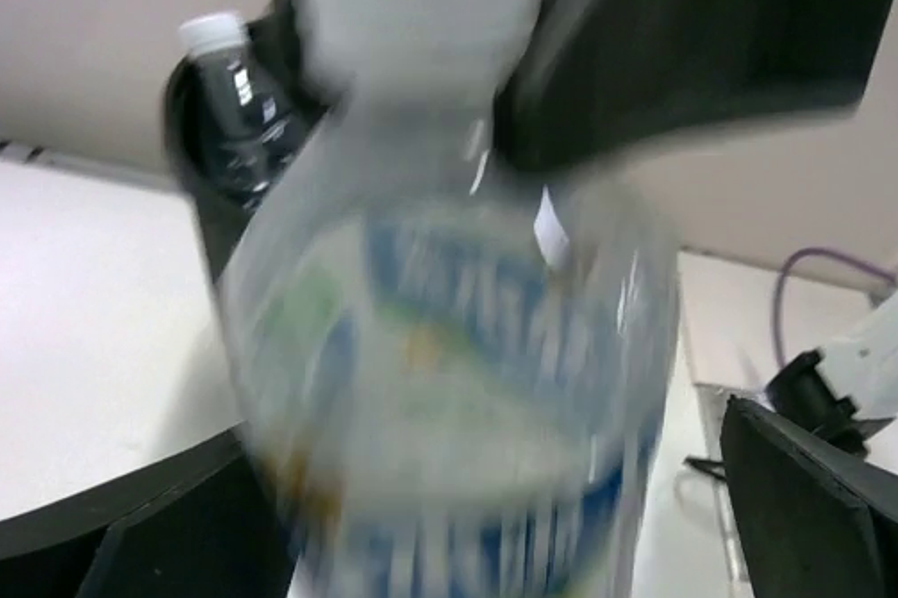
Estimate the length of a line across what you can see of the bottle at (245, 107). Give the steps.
Physical size ≈ 4.5 cm
Edges: (203, 116), (286, 100)
Size in the image = √((286 − 203)² + (116 − 100)²) = 85 px
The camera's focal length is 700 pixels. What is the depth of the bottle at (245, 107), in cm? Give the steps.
Distance = focal length × physical size ÷ size in the image = 700 × 4.5 ÷ 85 = 37.1 cm
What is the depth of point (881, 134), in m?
0.724
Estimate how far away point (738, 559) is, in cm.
60.3
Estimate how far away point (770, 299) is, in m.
0.836
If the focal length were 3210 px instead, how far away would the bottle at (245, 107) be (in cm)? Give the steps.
Distance = focal length × physical size ÷ size in the image = 3210 × 4.5 ÷ 85 = 169.9 cm
